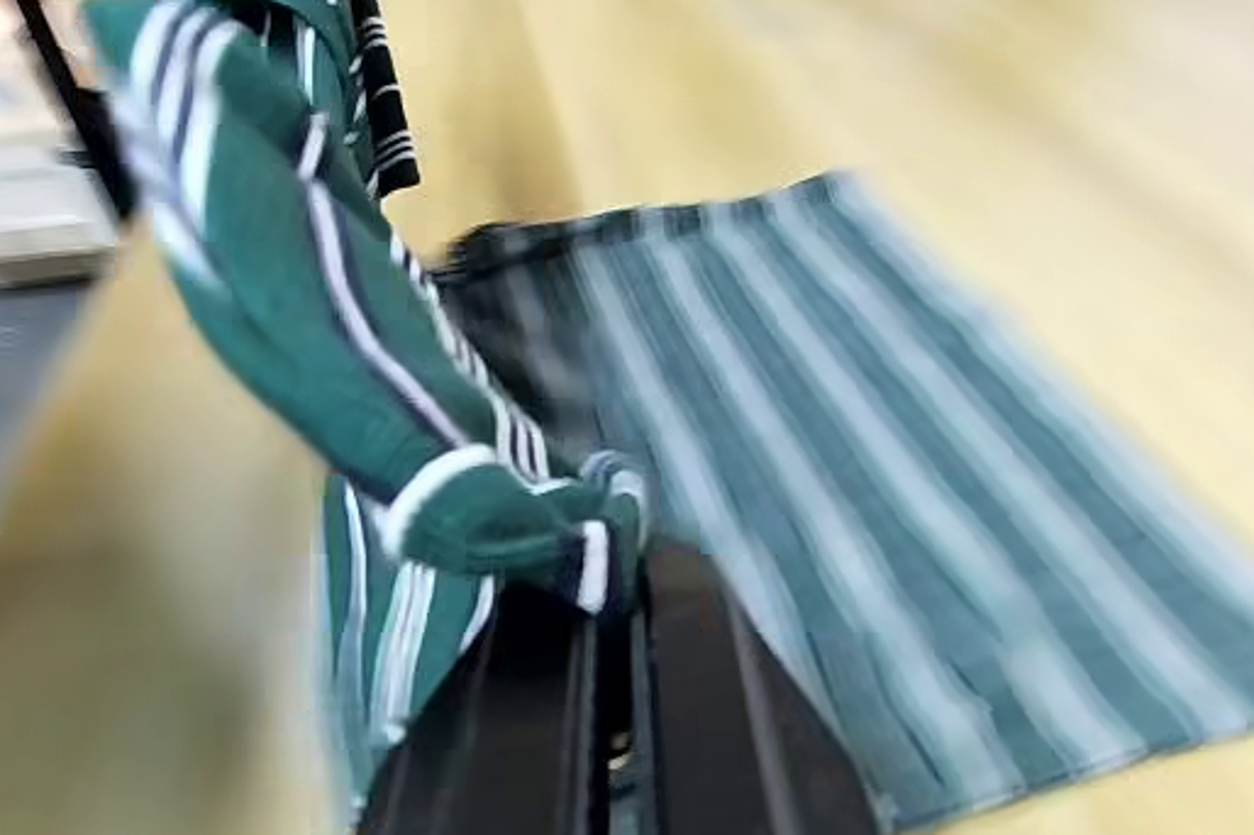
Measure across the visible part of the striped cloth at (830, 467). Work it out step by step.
True span ≈ 30.4 cm
Opposite edges: (572, 223), (1138, 758)
Apparent span = √((1138 - 572)² + (758 - 223)²) = 779 px
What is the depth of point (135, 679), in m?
0.208
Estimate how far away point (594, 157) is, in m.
0.420
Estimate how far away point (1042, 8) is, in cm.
58.1
